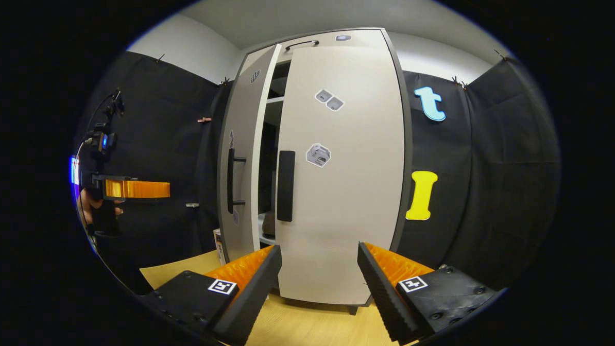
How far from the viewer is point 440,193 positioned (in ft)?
2.491

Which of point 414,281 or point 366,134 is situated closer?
point 414,281

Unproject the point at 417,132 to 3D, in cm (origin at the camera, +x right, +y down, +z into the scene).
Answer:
(64.8, -27.4, 79.1)

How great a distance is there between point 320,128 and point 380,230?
291 mm

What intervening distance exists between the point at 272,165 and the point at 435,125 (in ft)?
3.214

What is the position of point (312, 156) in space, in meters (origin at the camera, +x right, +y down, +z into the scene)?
(0.012, -0.040, 0.357)

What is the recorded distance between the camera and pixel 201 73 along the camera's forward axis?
3.684 feet

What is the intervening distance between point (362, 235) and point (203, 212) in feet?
4.012

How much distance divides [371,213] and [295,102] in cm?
34.2

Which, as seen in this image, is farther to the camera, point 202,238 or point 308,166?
point 202,238

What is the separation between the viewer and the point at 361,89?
1.065 ft

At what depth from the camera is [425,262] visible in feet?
2.551

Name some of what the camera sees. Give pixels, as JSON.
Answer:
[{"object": "wood floor", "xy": [305, 328]}]

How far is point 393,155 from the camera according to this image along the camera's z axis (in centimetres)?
31.3

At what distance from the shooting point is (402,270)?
0.079 meters

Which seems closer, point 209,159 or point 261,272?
point 261,272

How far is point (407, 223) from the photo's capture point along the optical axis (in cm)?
85.9

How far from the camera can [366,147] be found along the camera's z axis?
0.327 meters
